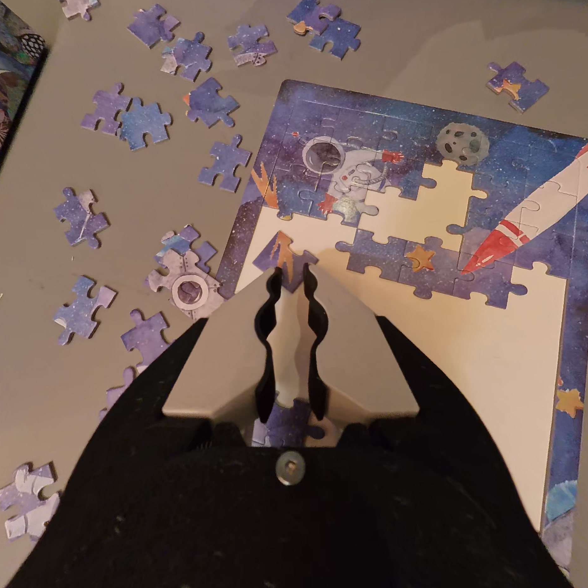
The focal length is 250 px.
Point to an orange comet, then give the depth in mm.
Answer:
(280, 254), 159 mm

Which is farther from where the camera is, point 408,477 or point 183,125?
point 183,125

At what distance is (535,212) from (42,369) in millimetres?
314

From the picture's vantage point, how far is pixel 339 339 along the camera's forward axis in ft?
0.28

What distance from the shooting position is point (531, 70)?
0.17 metres

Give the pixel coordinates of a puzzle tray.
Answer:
[320,91]

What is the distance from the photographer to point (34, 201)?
0.17m

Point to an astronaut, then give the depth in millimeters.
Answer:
(339, 166), 168 millimeters

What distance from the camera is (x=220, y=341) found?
0.09 metres

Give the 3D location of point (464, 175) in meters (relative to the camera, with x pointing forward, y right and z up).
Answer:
(0.163, 0.110, 0.076)

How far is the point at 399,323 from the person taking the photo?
0.486 feet

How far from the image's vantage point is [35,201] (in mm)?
174

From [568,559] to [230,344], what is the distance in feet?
0.65

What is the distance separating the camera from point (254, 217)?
0.538 feet

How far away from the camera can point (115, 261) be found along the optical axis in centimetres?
16.4

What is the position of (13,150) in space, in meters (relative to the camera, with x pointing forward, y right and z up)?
(0.181, -0.198, 0.101)

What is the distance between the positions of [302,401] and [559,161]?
221 millimetres

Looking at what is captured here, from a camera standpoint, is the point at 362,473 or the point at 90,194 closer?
the point at 362,473

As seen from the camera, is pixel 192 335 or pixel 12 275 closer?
pixel 192 335

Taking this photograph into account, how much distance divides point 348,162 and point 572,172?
0.14 meters

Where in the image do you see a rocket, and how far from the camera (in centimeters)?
(516, 228), 15.5 centimeters
